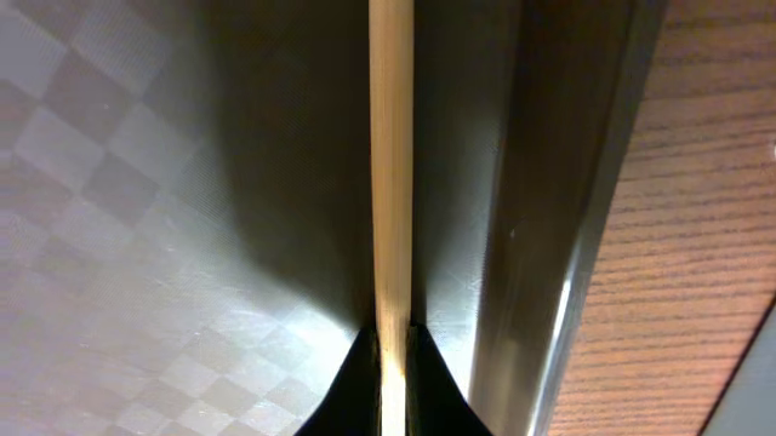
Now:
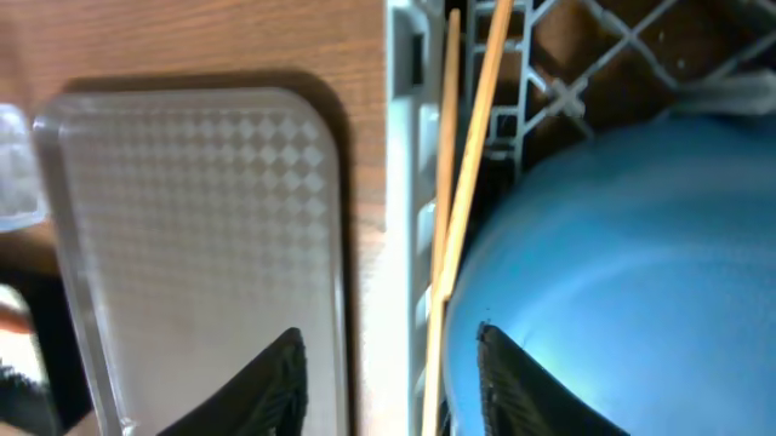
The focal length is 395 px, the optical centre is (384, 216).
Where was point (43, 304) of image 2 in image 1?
out of view
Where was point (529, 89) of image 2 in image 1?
out of view
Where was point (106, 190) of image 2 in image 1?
out of view
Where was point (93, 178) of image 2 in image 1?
out of view
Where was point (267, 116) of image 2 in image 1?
out of view
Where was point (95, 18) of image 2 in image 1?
out of view
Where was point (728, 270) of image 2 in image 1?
out of view
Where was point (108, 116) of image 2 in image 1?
out of view
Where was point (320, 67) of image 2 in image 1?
out of view
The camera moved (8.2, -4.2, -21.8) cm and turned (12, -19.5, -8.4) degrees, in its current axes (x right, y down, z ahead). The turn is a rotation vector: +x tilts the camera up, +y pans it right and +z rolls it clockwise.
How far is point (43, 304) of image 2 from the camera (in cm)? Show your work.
Match in image 1: out of view, so can't triangulate
Depth ~ 39.0 cm
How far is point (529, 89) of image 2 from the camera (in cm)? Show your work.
Match in image 1: out of view, so can't triangulate
Depth ~ 19.7 cm
